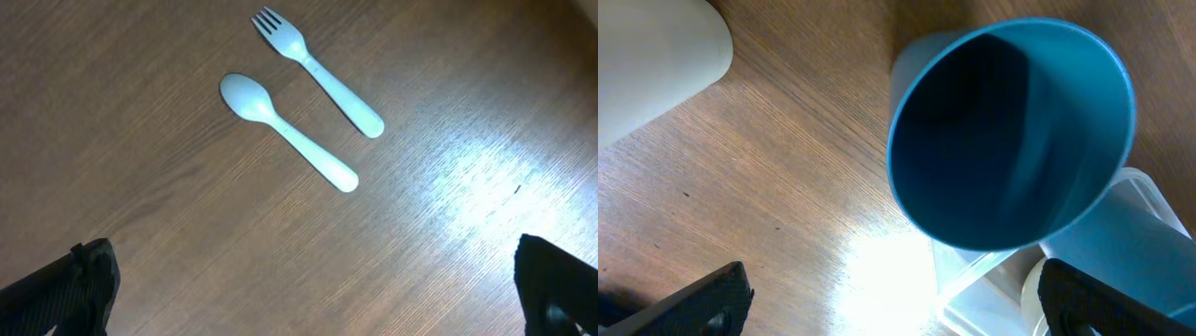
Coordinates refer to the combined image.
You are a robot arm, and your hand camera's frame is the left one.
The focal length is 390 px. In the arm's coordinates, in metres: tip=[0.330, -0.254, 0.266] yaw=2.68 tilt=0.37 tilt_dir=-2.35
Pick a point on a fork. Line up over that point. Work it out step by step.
Fork: pixel (315, 71)
Going straight down, the gripper lands at: (270, 132)
Error right in the image ≈ 0.040 m
Error up in the image ≈ 0.058 m
Image right, in the arm's axes = (cos(yaw), sin(yaw)) = (cos(2.68), sin(2.68)) = (-0.895, 0.445)
Image up, in the arm's axes = (-sin(yaw), cos(yaw)) = (-0.445, -0.895)
Move = error right · image right + error up · image up = 0.040 · (-0.895, 0.445) + 0.058 · (-0.445, -0.895) = (-0.062, -0.034) m
New position = tip + move = (0.330, -0.254) + (-0.062, -0.034) = (0.268, -0.288) m
Distance to move = √((-0.062)² + (-0.034)²) = 0.071 m
Lined up before moving (within 0.02 m)? 0.071 ≥ 0.02, so no
